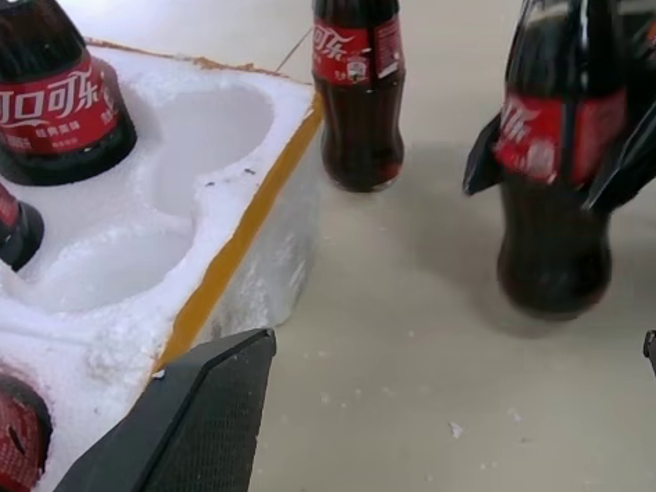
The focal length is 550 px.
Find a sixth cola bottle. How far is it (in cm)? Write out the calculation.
Pixel: (358, 43)
Edge pixels: (315, 81), (404, 81)
Apparent span = 404 − 315 = 89 px
Actual span ≈ 5.1 cm
Depth = focal length × actual span ÷ apparent span = 550 × 5.1 ÷ 89 = 31.5 cm
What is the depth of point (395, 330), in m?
0.289
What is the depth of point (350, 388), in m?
0.266
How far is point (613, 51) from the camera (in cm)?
19.8
